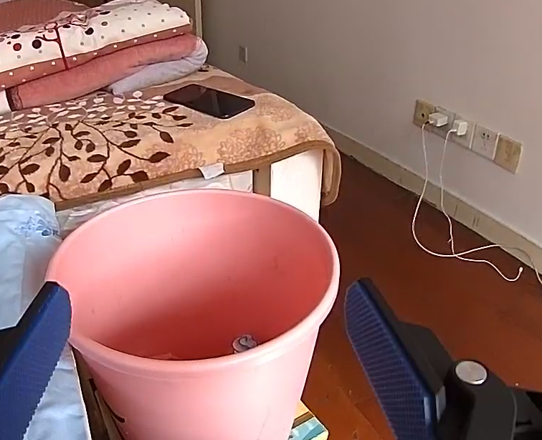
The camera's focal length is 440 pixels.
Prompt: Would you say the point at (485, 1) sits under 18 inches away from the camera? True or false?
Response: False

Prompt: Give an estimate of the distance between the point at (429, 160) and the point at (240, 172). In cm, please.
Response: Best guess: 99.6 centimetres.

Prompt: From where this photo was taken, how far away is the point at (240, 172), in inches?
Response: I'd say 24.5 inches.

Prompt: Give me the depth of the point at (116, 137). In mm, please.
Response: 584 millimetres.

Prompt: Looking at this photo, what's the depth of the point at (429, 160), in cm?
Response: I'd say 142.0 centimetres.

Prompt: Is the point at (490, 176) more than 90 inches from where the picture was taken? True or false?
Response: False

